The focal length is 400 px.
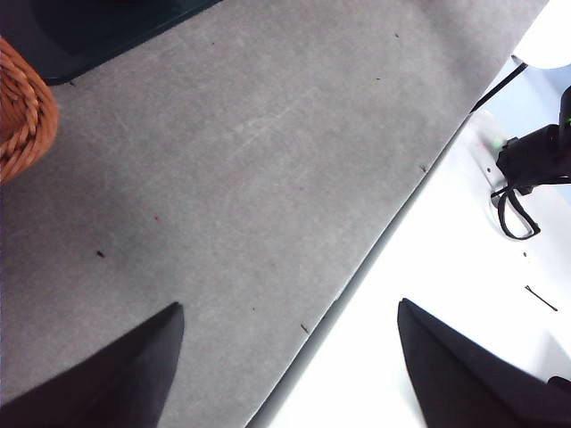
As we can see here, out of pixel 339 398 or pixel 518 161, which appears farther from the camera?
pixel 518 161

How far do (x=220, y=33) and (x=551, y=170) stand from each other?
0.366 metres

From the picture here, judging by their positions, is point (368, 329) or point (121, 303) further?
point (368, 329)

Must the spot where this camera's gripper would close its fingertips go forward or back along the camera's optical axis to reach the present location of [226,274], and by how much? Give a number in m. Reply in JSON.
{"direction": "forward", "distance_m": 0.179}

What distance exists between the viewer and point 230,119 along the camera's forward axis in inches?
13.27

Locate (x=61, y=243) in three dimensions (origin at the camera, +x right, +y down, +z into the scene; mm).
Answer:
(-146, 19, 257)

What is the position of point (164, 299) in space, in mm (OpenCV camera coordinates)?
(-87, 58, 278)

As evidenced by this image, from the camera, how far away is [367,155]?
39.8 cm

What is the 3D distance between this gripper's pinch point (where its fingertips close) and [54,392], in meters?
0.066

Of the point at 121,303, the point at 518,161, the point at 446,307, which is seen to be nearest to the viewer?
the point at 121,303

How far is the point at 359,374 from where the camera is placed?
13.03 inches

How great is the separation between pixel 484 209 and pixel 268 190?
0.265 m

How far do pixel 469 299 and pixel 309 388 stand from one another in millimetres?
202

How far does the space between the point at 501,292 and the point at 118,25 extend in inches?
17.39

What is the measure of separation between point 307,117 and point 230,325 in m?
0.198

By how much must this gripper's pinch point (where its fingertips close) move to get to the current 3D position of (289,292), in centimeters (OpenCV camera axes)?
(-0.3, 3.3, 19.9)

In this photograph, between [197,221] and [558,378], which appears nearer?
[197,221]

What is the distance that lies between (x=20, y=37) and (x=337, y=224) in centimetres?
27.3

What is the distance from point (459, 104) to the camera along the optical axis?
489 mm

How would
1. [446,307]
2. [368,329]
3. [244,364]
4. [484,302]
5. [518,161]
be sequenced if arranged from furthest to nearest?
[518,161] → [484,302] → [446,307] → [368,329] → [244,364]

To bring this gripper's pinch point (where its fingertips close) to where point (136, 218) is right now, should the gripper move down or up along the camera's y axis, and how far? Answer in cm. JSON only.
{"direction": "up", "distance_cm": 2.7}

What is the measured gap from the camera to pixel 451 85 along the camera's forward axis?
49.1 centimetres

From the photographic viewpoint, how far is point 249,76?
14.04 inches

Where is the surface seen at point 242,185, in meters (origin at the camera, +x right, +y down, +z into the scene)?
(-0.040, -0.024, 0.327)

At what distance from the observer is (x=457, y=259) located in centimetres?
41.9

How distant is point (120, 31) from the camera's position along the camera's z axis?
30.8 centimetres

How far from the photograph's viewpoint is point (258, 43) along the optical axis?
371 mm
